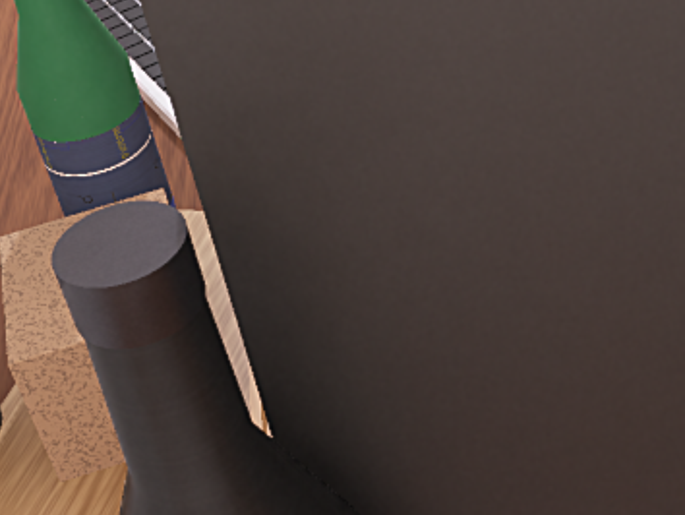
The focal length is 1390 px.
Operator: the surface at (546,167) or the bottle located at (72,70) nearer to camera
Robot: surface at (546,167)
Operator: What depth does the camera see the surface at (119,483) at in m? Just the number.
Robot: 0.667
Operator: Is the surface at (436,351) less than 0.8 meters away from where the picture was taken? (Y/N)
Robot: Y
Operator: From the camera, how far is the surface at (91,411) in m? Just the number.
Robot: 0.654
